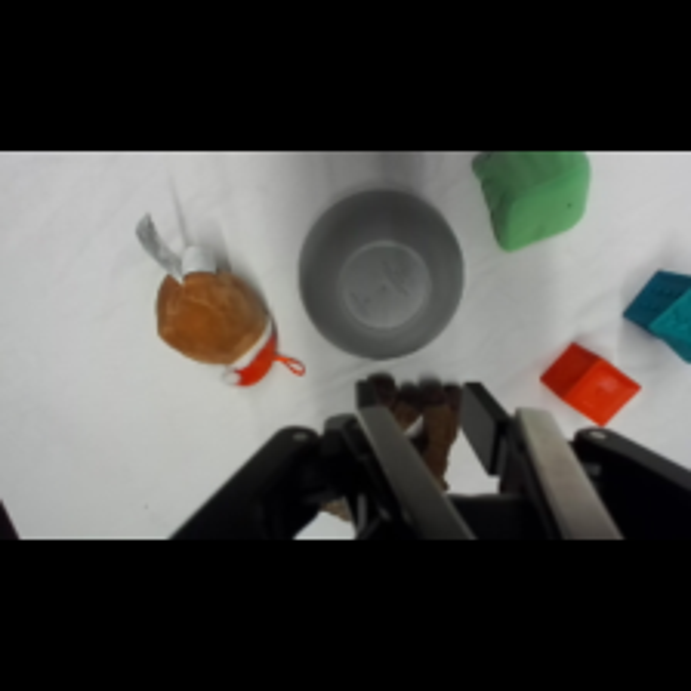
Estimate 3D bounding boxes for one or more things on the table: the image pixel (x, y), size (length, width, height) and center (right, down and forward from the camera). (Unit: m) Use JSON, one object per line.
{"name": "gray bowl", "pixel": [380, 273], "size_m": [0.158, 0.153, 0.070], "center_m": [0.034, -0.067, 0.370]}
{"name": "red block", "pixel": [587, 384], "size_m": [0.065, 0.057, 0.054], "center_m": [0.260, 0.040, 0.406]}

